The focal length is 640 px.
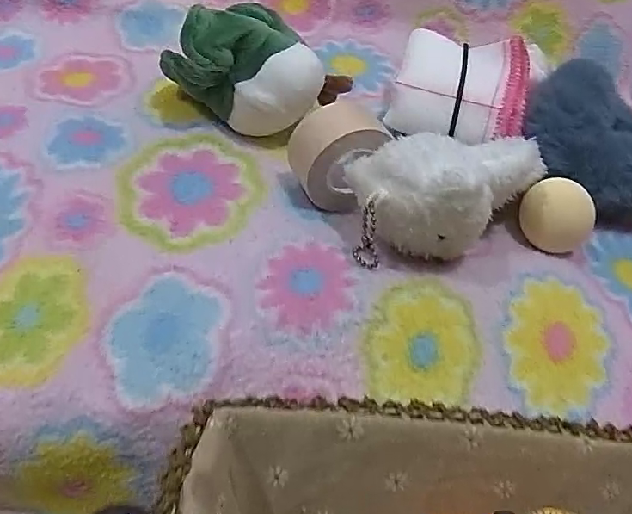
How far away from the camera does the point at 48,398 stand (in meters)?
0.221

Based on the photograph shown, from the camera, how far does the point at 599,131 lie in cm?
32.6

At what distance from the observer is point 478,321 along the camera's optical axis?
0.871ft

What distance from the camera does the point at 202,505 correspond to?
19.1 cm

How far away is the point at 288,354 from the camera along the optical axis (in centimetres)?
24.1

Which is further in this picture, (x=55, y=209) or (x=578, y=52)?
(x=578, y=52)

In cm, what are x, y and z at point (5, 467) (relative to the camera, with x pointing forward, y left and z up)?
(21.8, 12.2, -7.8)

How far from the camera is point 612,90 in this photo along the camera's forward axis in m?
0.342

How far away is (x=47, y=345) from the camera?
231 mm

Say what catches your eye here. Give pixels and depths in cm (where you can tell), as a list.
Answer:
- green-and-white plush (250, 70): 31.2 cm
- bead chain (367, 236)
- black band (461, 83)
- cream ball (557, 214): 29.6 cm
- lined basket (448, 427): 23.0 cm
- tape roll (332, 156): 28.5 cm

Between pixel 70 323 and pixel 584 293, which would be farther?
pixel 584 293

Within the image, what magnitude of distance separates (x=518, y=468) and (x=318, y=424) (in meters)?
0.084

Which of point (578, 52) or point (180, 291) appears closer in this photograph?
point (180, 291)

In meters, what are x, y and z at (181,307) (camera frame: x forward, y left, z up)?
(0.249, 0.053, -0.019)

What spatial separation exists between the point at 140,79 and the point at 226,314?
188 millimetres

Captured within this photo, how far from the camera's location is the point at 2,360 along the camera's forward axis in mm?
225

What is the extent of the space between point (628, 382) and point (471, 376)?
8.0 cm

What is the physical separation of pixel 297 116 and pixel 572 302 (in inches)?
6.50
